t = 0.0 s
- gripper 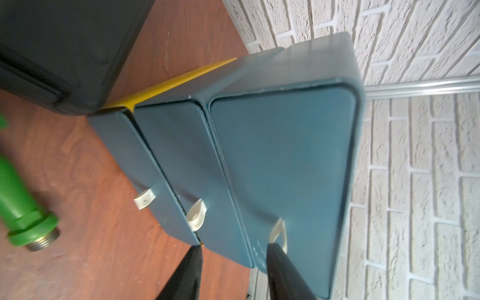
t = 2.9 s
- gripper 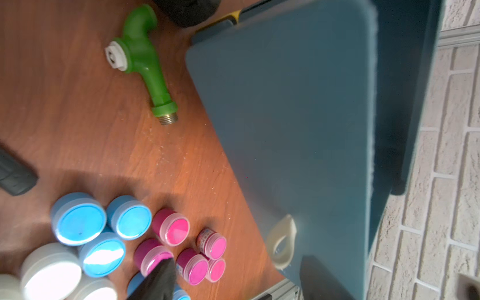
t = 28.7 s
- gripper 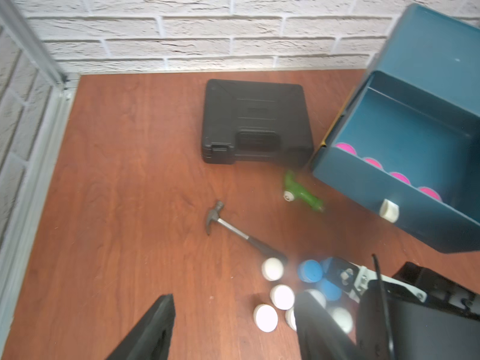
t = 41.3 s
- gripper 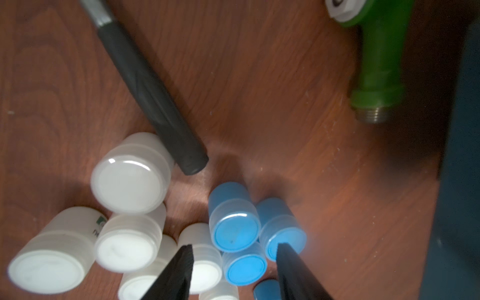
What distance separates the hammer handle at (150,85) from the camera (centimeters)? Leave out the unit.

9.0

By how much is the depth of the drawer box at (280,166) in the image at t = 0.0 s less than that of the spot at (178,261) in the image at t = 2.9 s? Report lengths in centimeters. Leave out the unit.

18.0

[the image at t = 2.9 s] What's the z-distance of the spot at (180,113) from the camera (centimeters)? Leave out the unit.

24.8

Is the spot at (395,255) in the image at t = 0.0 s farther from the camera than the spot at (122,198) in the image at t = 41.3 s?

Yes.

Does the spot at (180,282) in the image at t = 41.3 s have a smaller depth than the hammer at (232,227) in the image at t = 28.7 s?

Yes.

